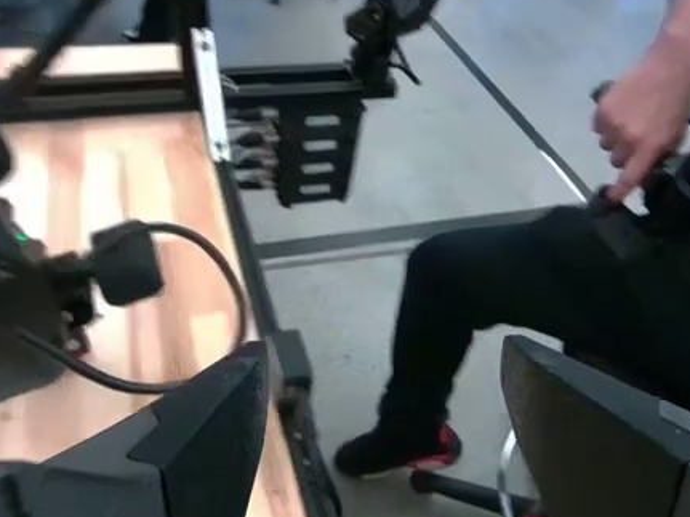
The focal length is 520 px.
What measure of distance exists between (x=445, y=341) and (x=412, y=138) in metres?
1.510

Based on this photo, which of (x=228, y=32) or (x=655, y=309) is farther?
(x=228, y=32)

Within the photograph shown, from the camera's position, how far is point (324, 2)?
3.027 metres

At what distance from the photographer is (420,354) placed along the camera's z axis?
2.993 ft

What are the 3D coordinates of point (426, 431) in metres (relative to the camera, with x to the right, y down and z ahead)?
(0.167, 0.354, 1.055)

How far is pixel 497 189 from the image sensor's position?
6.766ft

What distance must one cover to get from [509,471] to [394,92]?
3.151ft

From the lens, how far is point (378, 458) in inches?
44.90

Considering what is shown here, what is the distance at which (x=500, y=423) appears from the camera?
1360 mm

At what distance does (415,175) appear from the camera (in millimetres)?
2053

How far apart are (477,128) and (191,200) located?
2014 millimetres

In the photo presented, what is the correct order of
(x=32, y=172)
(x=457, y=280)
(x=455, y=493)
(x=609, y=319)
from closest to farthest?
(x=32, y=172)
(x=609, y=319)
(x=457, y=280)
(x=455, y=493)

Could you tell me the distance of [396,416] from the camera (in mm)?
1045

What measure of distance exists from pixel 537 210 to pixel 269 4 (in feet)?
6.355

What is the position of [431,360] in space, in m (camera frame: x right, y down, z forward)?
(0.152, 0.181, 0.914)

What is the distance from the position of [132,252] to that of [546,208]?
6.315ft

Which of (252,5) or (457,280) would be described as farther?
(252,5)

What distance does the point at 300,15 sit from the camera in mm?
2867

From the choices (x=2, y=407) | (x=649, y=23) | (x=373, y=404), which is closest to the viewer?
(x=2, y=407)

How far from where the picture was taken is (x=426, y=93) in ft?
8.248

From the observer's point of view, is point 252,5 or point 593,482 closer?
point 593,482

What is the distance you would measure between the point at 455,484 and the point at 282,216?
3.342ft

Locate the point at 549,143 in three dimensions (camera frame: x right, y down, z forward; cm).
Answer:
(91.3, -51.3, 233.3)
